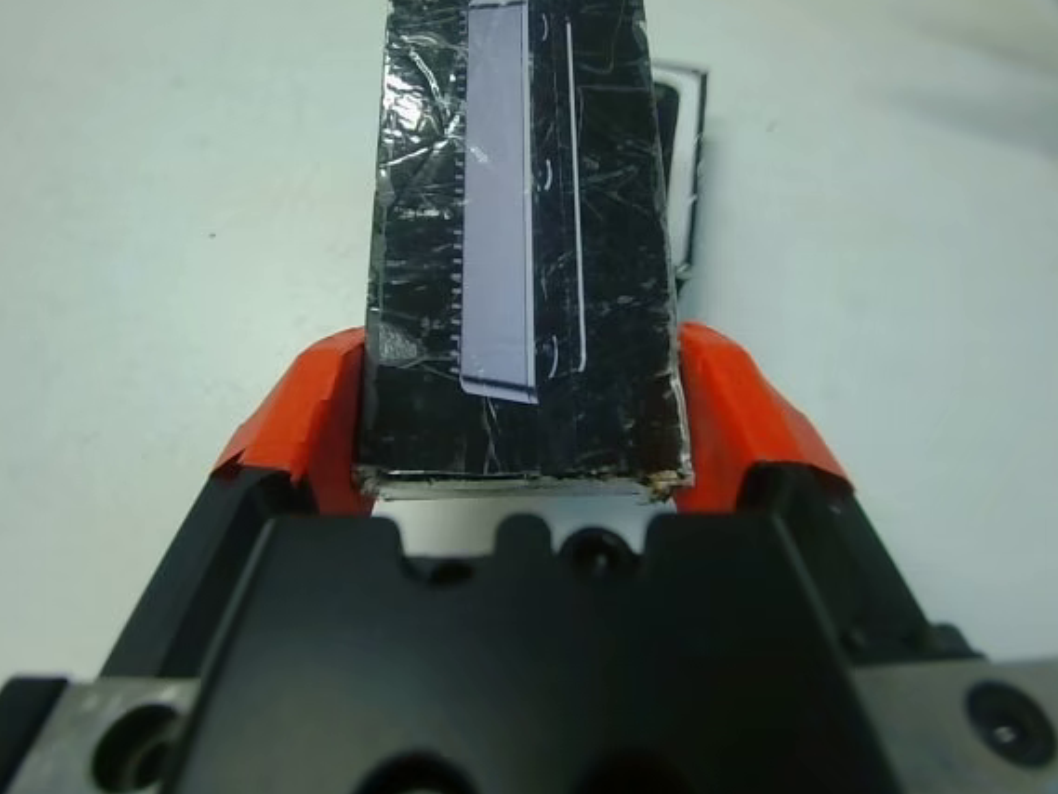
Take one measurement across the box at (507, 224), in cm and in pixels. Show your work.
Physical size ≈ 5.8 cm
Edge pixels: (374, 224), (662, 224)
Apparent size = 662 - 374 = 288 px
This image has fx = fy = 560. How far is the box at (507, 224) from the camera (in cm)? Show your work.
Depth = focal length * physical size / apparent size = 560 * 5.8 / 288 = 11.3 cm
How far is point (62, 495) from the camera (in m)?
0.138
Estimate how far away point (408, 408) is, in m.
0.101
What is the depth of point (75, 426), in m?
0.148
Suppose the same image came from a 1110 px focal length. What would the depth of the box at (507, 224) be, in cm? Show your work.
Depth = focal length * physical size / apparent size = 1110 * 5.8 / 288 = 22.4 cm
